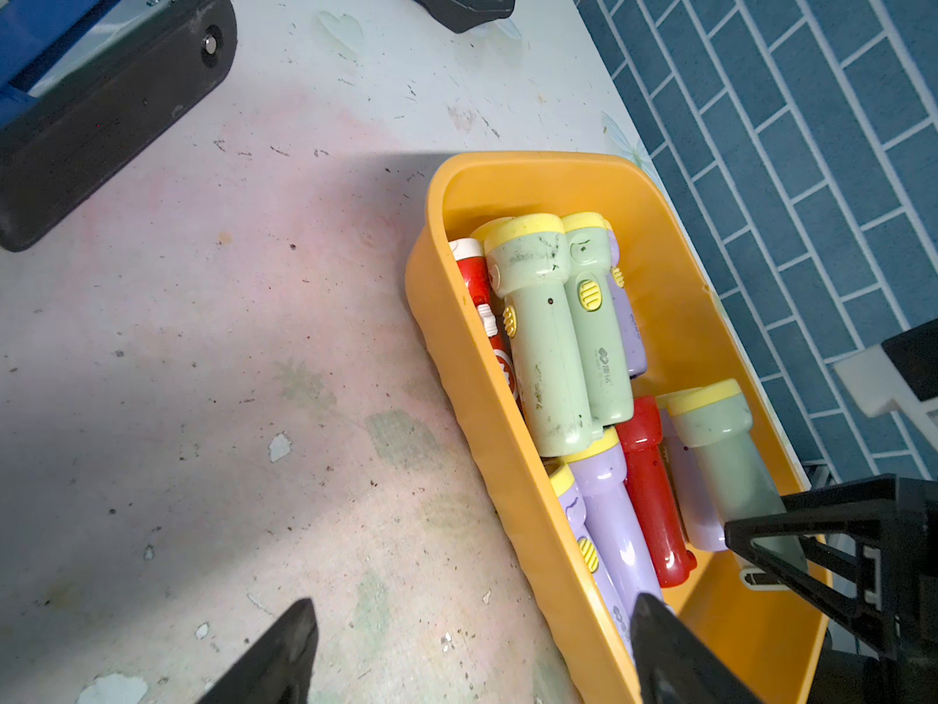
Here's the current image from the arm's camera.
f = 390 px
To center the gripper on the red flashlight located at (641,433), go left or right? Answer in a sentence.
Aligning the TCP with the red flashlight located at (641,433) requires a shift to the right.
